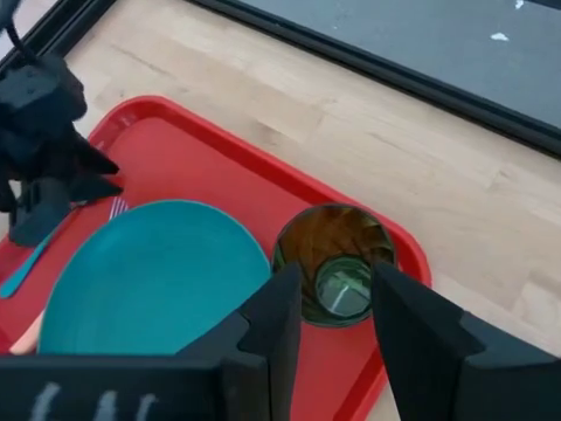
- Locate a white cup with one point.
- I don't see the white cup anywhere in the frame.
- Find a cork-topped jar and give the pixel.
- I don't see the cork-topped jar anywhere in the frame.
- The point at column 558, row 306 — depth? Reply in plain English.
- Approximately 316 millimeters.
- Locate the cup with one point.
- column 333, row 268
